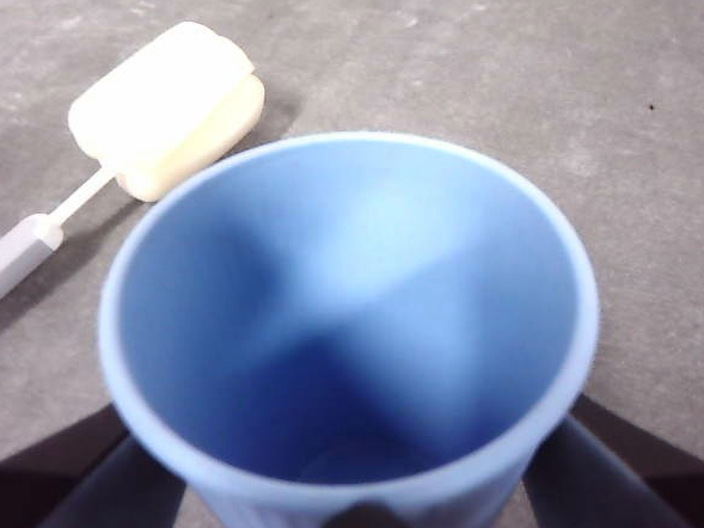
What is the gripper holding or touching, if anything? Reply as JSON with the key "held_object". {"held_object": "blue cup"}
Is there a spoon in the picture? No, there isn't.
How far apart are pixel column 379, row 110 and the cup at column 347, row 337 in real space, point to point? A rough figure will do. 169 mm
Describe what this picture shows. An empty blue cup is seen from above between the gripper's dark fingers, with a cream sponge brush lying on a grey surface behind it.
Pick the farther one: pixel column 614, row 266 or pixel column 496, row 194. Pixel column 614, row 266
Let me know the depth of the cup at column 347, row 337. A rough figure will do. 135 mm
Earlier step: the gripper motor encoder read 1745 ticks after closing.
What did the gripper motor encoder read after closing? The encoder read 1745 ticks after closing.
